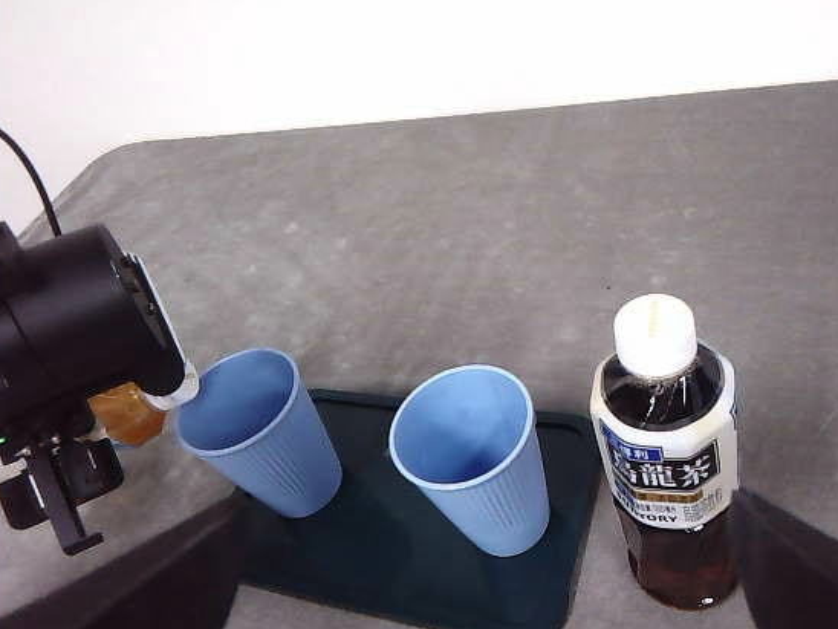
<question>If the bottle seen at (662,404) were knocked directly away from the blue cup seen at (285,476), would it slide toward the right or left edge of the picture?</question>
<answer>right</answer>
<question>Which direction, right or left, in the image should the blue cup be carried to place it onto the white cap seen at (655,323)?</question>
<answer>right</answer>
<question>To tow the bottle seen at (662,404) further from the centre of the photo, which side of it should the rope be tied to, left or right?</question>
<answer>right</answer>
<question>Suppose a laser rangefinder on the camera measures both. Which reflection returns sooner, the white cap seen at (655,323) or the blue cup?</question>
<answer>the white cap</answer>
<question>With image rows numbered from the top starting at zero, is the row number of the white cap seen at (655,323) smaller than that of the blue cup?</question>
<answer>yes</answer>
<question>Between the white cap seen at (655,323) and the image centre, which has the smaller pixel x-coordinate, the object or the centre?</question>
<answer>the centre</answer>
